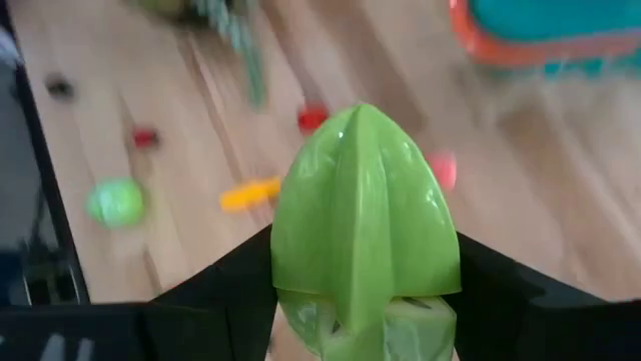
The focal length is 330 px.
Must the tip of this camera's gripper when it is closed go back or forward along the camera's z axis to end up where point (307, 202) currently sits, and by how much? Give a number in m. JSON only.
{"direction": "back", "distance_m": 0.027}

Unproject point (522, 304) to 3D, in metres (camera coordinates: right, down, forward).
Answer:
(0.036, 0.023, 0.060)

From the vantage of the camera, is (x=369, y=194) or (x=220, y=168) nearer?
(x=369, y=194)

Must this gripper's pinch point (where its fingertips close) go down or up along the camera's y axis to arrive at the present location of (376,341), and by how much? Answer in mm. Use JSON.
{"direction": "down", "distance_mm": 21}

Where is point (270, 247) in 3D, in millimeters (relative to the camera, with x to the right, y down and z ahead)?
(-15, 17, 86)

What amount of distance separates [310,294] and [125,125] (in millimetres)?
370

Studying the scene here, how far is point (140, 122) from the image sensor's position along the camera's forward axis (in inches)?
14.14

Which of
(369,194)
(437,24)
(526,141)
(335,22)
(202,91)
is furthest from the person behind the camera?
(202,91)

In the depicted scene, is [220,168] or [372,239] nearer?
[372,239]

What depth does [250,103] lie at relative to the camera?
32.3cm

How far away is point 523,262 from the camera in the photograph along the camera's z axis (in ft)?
0.815

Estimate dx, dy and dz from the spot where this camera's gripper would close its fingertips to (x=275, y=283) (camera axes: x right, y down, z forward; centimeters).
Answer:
(-2.4, 0.9, -2.2)

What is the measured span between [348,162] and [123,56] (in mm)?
408

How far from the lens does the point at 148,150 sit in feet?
1.158

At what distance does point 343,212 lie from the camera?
3.05 inches

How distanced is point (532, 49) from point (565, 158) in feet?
0.377

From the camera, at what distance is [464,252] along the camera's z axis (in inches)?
3.25

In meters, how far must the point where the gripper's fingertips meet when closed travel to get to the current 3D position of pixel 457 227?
0.182

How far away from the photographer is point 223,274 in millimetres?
69

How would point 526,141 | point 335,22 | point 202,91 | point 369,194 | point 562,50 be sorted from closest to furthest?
point 369,194 → point 562,50 → point 526,141 → point 335,22 → point 202,91

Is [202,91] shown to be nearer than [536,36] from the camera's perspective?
No

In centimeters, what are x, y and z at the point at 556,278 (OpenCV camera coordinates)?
(17.2, 7.3, 24.2)

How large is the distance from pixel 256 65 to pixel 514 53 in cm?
22.6

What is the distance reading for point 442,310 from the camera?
7.9 cm

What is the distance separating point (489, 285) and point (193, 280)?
0.063m

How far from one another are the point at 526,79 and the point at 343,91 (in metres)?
0.151

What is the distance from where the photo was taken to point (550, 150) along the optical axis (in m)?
0.250
